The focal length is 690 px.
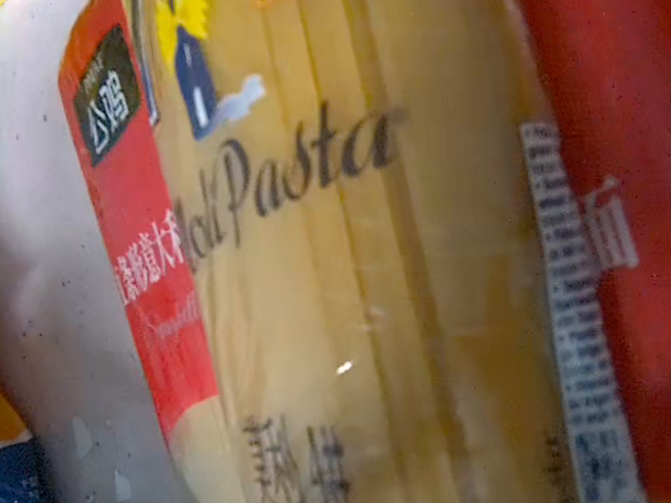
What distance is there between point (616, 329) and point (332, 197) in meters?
0.038

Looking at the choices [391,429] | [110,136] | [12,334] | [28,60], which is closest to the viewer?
[391,429]

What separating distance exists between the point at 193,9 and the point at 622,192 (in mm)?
60

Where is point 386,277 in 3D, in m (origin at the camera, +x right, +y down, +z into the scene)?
(0.006, 0.003, 0.078)

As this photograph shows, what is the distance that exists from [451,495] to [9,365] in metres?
0.332

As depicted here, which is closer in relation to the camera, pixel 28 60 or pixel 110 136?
pixel 110 136

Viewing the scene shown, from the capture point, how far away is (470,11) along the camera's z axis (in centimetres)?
8.2

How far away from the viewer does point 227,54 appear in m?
0.092

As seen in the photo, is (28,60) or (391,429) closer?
(391,429)

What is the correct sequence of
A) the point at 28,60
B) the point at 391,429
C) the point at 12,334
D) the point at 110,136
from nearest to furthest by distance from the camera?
the point at 391,429, the point at 110,136, the point at 28,60, the point at 12,334

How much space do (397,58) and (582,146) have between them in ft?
0.084

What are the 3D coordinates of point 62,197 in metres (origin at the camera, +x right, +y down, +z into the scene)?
(-0.104, -0.018, 0.283)

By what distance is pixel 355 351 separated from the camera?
0.258ft

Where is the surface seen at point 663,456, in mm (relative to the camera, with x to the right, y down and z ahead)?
(41, 24, 80)

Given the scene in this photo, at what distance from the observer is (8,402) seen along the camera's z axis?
346mm

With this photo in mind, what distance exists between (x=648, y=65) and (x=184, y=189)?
6.3cm

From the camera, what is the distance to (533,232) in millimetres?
78

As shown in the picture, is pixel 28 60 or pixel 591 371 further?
pixel 28 60

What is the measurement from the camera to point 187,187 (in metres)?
0.100

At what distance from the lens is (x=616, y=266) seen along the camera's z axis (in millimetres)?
83

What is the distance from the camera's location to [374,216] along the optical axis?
3.11 inches

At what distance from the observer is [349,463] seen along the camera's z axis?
7.9cm
